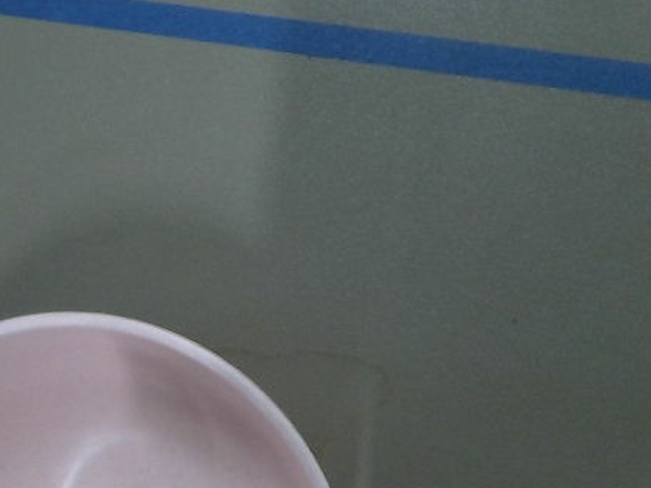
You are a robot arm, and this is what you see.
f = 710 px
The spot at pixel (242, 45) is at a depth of 0.21 meters.
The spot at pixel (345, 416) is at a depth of 0.20 meters.
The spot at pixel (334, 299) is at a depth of 0.20 meters.
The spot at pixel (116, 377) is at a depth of 0.18 meters.
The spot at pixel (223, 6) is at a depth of 0.21 meters.
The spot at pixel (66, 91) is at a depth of 0.21 meters.
